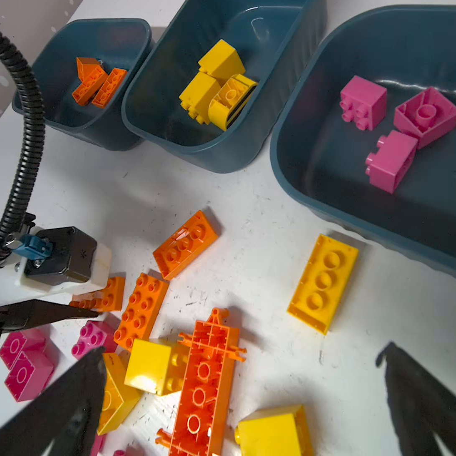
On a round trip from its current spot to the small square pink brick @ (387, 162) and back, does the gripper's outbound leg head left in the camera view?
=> No
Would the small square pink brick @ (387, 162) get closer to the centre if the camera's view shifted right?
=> Yes
